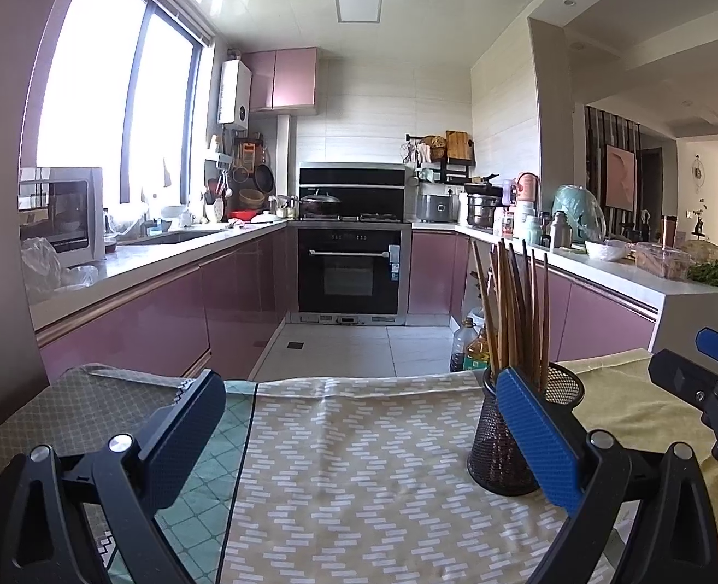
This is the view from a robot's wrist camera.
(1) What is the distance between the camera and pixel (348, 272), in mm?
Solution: Estimated at 2437 mm.
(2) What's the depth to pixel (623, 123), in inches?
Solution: It's about 100.5 in away.
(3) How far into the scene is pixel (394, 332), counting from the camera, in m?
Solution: Approximately 2.428 m.
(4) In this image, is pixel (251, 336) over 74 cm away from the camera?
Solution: Yes.
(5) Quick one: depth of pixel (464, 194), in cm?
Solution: Roughly 229.0 cm from the viewpoint.
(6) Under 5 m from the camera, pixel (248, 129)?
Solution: Yes.
